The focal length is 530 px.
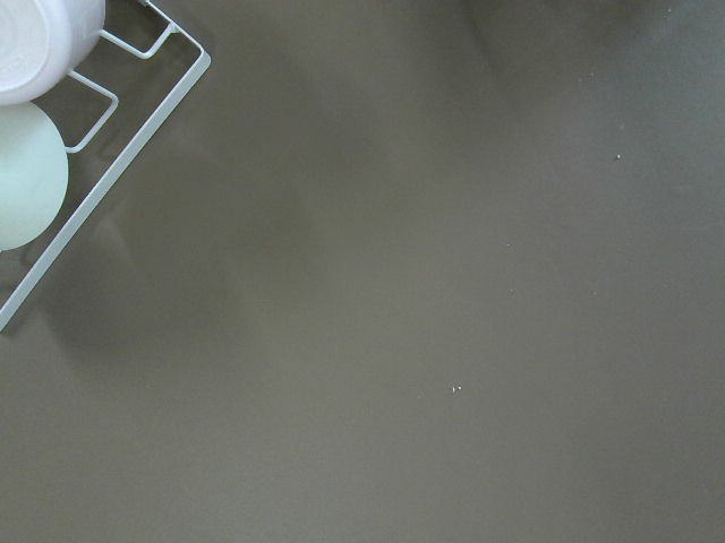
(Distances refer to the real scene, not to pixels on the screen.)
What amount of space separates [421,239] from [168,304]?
0.168m

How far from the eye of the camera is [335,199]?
334 mm

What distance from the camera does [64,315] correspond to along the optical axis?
0.344 m

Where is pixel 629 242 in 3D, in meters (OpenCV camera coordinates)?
(0.166, -0.020, 0.328)

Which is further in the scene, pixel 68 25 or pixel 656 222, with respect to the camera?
pixel 656 222

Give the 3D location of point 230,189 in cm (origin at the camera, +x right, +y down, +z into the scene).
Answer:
(-8.5, -5.4, 33.6)

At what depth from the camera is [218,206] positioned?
337mm

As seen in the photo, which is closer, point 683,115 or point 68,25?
point 68,25

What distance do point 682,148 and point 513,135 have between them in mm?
104

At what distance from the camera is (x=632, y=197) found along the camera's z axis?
327mm

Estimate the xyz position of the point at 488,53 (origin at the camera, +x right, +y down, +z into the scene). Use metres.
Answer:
(0.078, -0.137, 0.327)

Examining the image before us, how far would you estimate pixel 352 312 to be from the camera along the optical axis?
1.102 feet

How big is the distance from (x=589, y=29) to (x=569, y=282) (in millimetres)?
157

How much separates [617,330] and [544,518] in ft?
0.422

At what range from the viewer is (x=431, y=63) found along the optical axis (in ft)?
1.079

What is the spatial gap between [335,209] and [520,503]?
222 millimetres

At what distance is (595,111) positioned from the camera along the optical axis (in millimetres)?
326

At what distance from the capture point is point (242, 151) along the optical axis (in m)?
0.335

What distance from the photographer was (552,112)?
0.327 m

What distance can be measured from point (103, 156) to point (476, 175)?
238 millimetres
